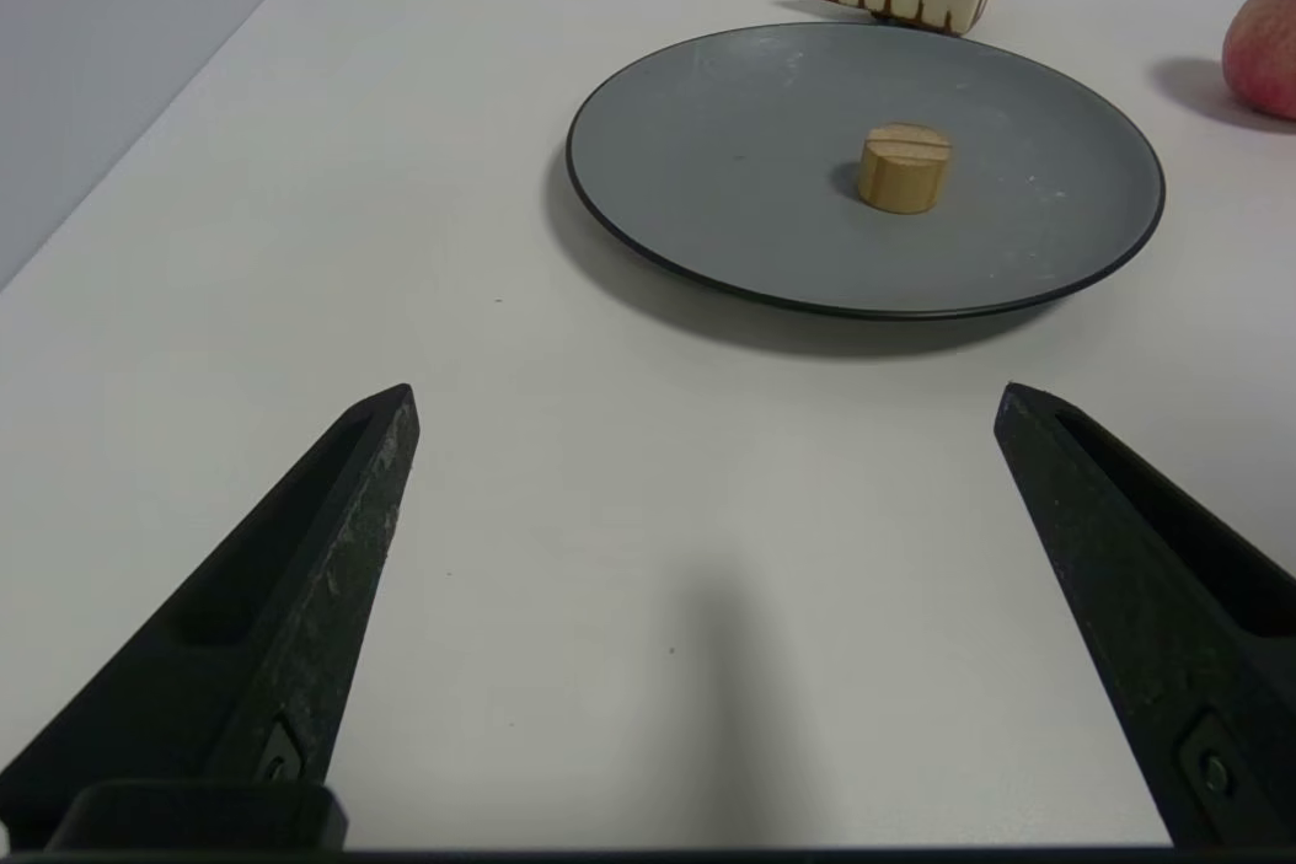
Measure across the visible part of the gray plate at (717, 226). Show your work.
Physical size ≈ 21.7 cm
Edges: (567, 170), (1162, 170)
Size in pixels = 1162 − 567 = 595 px
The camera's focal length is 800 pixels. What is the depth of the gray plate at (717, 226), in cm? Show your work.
Distance from the camera = focal length × physical size / size in pixels = 800 × 21.7 / 595 = 29.2 cm
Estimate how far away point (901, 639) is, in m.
0.191
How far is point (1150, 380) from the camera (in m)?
0.246
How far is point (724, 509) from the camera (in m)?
0.219
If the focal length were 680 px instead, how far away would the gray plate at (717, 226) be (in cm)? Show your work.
Distance from the camera = focal length × physical size / size in pixels = 680 × 21.7 / 595 = 24.8 cm
